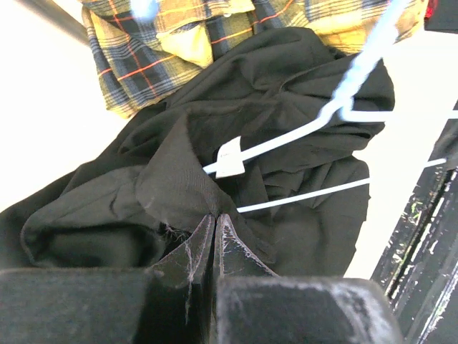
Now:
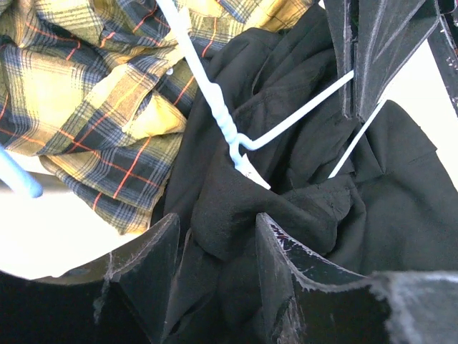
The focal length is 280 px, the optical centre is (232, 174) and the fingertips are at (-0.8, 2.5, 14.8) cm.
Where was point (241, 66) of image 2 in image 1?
[281, 55]
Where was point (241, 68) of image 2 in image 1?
[279, 57]
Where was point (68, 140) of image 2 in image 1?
[111, 12]
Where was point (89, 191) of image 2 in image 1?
[103, 61]
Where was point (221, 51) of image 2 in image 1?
[275, 30]
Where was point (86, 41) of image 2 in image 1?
out of view
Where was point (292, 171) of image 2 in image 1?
[258, 168]
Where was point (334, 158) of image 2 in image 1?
[292, 172]
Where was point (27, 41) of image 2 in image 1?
out of view
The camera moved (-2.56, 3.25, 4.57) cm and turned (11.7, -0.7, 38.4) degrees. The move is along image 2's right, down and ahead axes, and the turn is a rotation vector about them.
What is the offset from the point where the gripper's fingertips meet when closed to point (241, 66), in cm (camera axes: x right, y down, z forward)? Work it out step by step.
Same point in image 1: (281, 55)
Lens distortion: small
Corrected for the turn = (281, 55) rotated by (-11.7, 0.7, -38.4) degrees = (220, 109)
Shift in y = 109 - 66 = 43 px
Pixels from centre = 109 - 174 = -65 px
Depth = (focal length * move down - pixels from centre * move ahead) / shift = (280 * 3.25 - (-65) * 4.57) / 43 = (910 - (-297.05)) / 43 = 1207.05 / 43 = 28.1 cm
Right of the camera = (x - centre x) * depth / focal length = (241 - 232) * 28.1 / 280 = 0.9 cm
Down from the camera = (y - centre y) * depth / focal length = (66 - 174) * 28.1 / 280 = -10.8 cm
From the fingertips = (right, down, depth) - fingertips = (0.9, -10.8, 28.1) - (-0.8, 2.5, 14.8) = (1.7, -13.3, 13.3) cm
Between the fingers? no
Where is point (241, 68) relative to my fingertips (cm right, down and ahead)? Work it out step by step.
Same point in image 1: (279, 57)
Lens distortion: small
Corrected for the turn = (279, 57) rotated by (-11.7, 0.7, -38.4) degrees = (219, 111)
Shift in y = 111 - 68 = 43 px
Pixels from centre = 111 - 174 = -63 px
Depth = (focal length * move down - pixels from centre * move ahead) / shift = (280 * 3.25 - (-63) * 4.57) / 43 = (910 - (-287.91)) / 43 = 1197.91 / 43 = 27.9 cm
Right of the camera = (x - centre x) * depth / focal length = (241 - 232) * 27.9 / 280 = 0.9 cm
Down from the camera = (y - centre y) * depth / focal length = (68 - 174) * 27.9 / 280 = -10.6 cm
From the fingertips = (right, down, depth) - fingertips = (0.9, -10.6, 27.9) - (-0.8, 2.5, 14.8) = (1.7, -13.1, 13.1) cm
Between the fingers? no
